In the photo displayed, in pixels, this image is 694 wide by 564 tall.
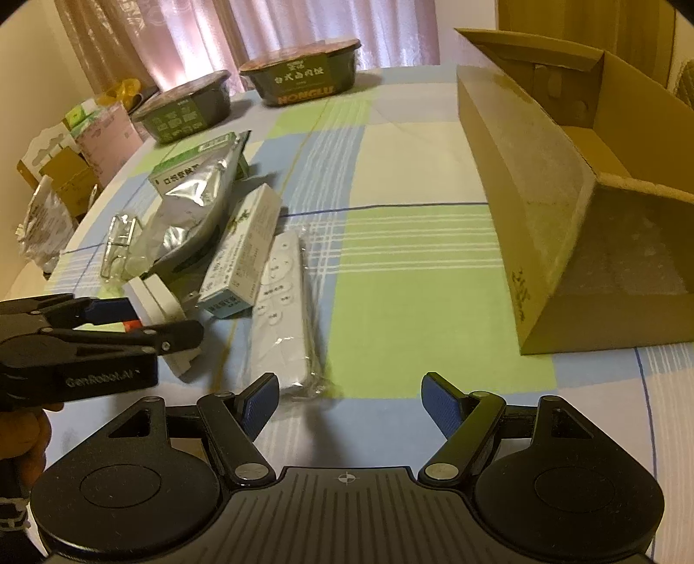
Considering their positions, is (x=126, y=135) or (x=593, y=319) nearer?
(x=593, y=319)

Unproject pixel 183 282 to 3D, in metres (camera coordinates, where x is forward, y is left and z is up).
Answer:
(0.276, 0.154, 0.017)

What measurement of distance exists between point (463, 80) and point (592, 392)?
314 mm

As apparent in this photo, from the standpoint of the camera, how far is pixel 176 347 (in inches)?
6.89

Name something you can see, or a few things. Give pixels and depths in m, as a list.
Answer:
- wrapped remote (282, 313): 0.212 m

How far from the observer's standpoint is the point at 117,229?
0.275 meters

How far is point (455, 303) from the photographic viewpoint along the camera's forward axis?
215 mm

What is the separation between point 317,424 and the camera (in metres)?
0.184

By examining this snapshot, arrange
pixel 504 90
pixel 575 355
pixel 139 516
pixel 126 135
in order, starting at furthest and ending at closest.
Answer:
pixel 126 135 → pixel 575 355 → pixel 504 90 → pixel 139 516

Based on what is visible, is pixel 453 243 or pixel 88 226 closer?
pixel 453 243

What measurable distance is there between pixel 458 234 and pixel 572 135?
27.2 cm

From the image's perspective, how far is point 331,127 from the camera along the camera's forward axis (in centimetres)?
39.8

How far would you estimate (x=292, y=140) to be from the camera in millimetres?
394

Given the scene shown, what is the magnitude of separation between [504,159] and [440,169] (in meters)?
0.123

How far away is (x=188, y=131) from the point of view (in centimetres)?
49.5

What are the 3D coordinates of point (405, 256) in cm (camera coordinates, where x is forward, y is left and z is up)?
(24.7, -4.4, 3.4)

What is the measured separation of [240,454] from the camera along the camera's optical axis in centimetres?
6.3

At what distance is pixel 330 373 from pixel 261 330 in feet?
0.176
